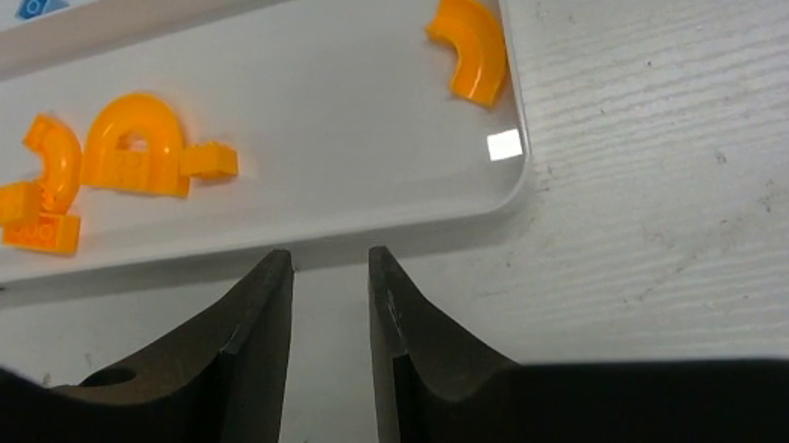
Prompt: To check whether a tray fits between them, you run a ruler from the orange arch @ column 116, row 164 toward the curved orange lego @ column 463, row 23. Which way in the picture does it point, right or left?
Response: Right.

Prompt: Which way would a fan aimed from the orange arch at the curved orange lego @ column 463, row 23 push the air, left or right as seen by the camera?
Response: Right.

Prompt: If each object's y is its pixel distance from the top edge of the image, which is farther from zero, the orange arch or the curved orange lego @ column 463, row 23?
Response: The orange arch.

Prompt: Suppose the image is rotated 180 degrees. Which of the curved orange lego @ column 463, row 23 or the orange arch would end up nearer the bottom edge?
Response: The curved orange lego.

